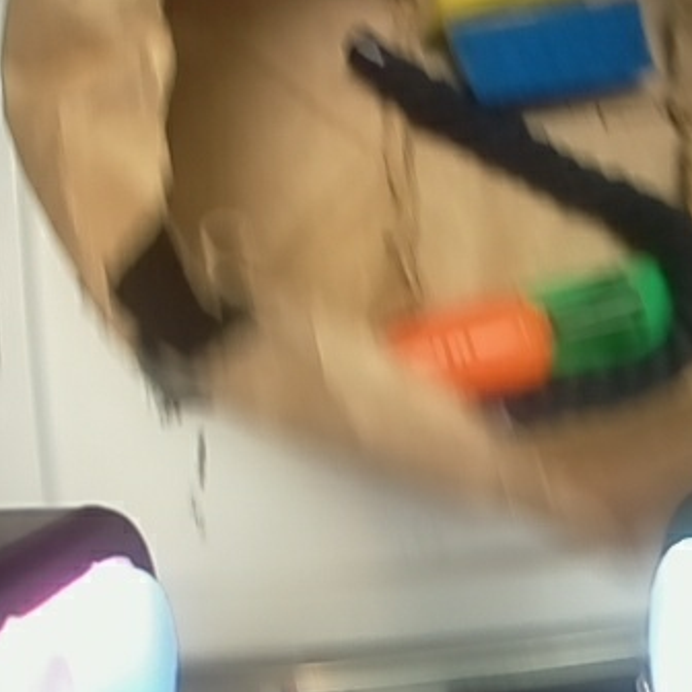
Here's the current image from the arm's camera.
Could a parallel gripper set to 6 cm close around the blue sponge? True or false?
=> True.
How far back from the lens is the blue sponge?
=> Around 22.8 cm.
